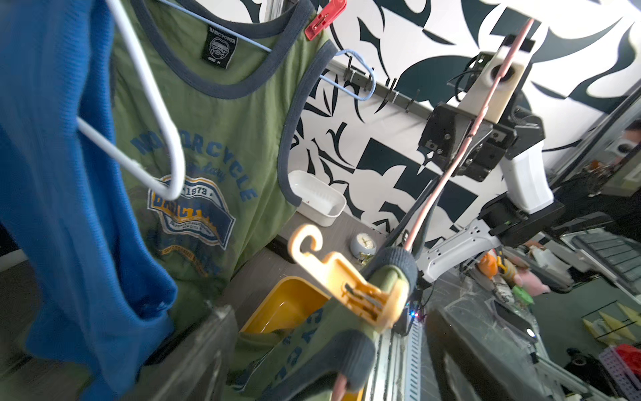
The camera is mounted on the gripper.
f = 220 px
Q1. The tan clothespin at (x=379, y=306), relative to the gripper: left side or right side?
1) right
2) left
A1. 1

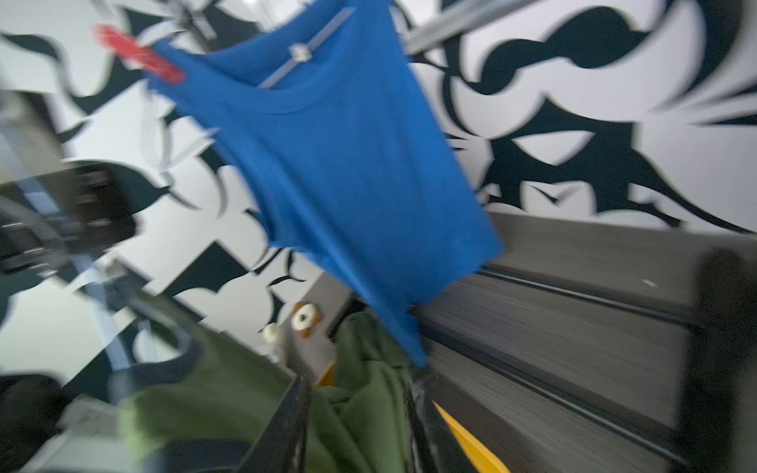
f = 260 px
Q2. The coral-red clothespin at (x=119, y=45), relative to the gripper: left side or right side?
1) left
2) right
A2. 1

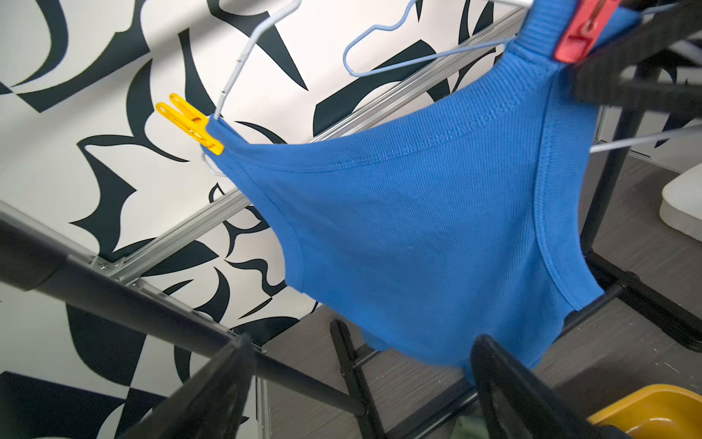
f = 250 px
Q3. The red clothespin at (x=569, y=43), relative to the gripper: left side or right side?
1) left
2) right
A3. 2

